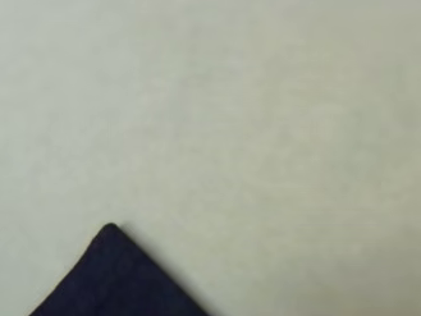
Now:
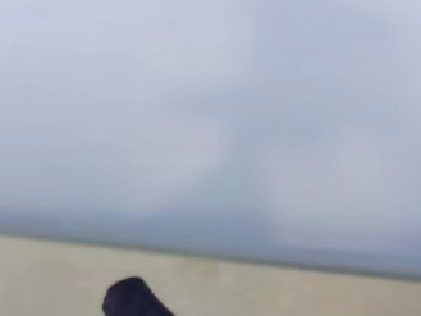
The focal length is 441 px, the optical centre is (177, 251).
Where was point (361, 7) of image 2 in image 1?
out of view
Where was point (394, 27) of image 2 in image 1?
out of view
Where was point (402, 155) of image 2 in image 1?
out of view
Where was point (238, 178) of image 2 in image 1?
out of view
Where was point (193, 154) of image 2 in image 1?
out of view
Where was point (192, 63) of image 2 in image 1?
out of view
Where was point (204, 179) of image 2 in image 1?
out of view
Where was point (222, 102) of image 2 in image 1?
out of view
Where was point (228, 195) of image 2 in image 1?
out of view
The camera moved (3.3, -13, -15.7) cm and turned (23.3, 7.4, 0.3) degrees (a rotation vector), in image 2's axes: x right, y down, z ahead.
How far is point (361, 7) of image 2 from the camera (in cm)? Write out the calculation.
Match in image 1: out of view, so can't triangulate
Depth ≈ 24.2 cm
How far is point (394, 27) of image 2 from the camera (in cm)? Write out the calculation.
Match in image 1: out of view, so can't triangulate
Depth ≈ 24.7 cm
